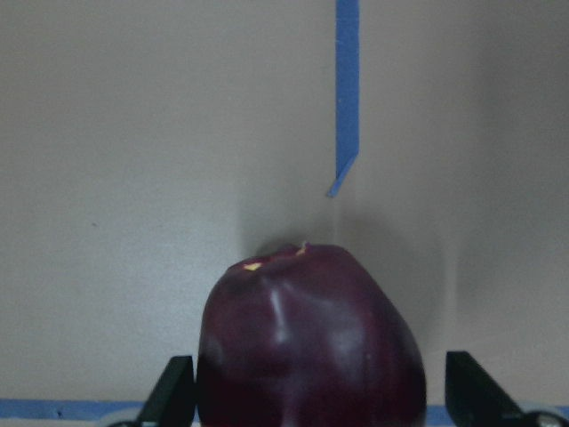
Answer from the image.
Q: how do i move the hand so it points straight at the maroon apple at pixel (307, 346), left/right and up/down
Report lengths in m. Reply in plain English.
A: It needs 0.005 meters left and 0.016 meters up.
